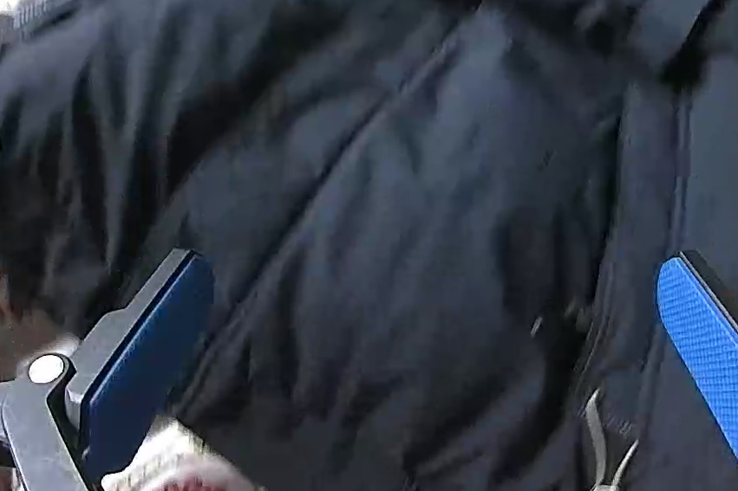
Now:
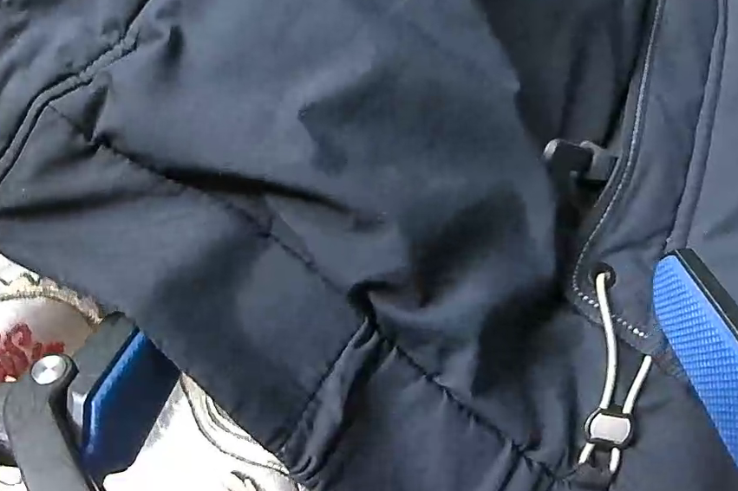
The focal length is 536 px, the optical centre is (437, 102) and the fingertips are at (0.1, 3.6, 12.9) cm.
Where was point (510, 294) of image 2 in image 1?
[517, 429]
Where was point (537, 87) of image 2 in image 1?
[521, 285]
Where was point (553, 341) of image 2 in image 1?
[556, 448]
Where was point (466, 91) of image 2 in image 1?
[467, 308]
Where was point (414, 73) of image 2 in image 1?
[430, 309]
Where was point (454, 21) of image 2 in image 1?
[454, 259]
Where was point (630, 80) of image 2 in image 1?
[603, 246]
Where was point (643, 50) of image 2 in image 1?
[613, 218]
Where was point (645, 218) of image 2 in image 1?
[626, 346]
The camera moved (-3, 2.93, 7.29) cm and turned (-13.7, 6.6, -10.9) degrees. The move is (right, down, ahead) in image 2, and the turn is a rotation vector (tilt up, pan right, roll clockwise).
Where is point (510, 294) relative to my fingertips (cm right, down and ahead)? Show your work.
Match in image 1: (517, 429)
Lens distortion: noticeable, but triangulation still works here
With the camera's turn undone = (517, 429) rotated by (13.7, -6.6, 10.9) degrees = (405, 275)
Disparity in x = 405 - 510 = -105 px
Pixels from centre = 405 - 437 = -32 px
Depth = (focal length × move right - pixels from centre × move ahead) / disparity = (536 × (-3) - (-32) × 7.29) / (-105) = (-1608 - (-233.28)) / (-105) = -1374.72 / (-105) = 13.1 cm
Right of the camera ≈ 1.9 cm
Down from the camera ≈ 5.0 cm
From the fingertips = (right, down, depth) - fingertips = (1.9, 5.0, 13.1) - (0.1, 3.6, 12.9) = (1.8, 1.4, 0.2) cm
Between the fingers? maybe
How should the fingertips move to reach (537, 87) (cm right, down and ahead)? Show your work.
Match in image 1: (521, 285)
Lens distortion: small
With the camera's turn undone = (521, 285) rotated by (13.7, -6.6, 10.9) degrees = (434, 156)
Disparity in x = 434 - 537 = -103 px
Pixels from centre = 434 - 437 = -3 px
Depth = (focal length × move right - pixels from centre × move ahead) / disparity = (536 × (-3) - (-3) × 7.29) / (-103) = (-1608 - (-21.87)) / (-103) = -1586.13 / (-103) = 15.4 cm
Right of the camera = (x - centre x) × depth / focal length = (537 - 437) × 15.4 / 536 = 2.9 cm
Down from the camera = (y - centre y) × depth / focal length = (87 - 102) × 15.4 / 536 = -0.4 cm
From the fingertips = (right, down, depth) - fingertips = (2.9, -0.4, 15.4) - (0.1, 3.6, 12.9) = (2.8, -4.0, 2.5) cm
Between the fingers? no
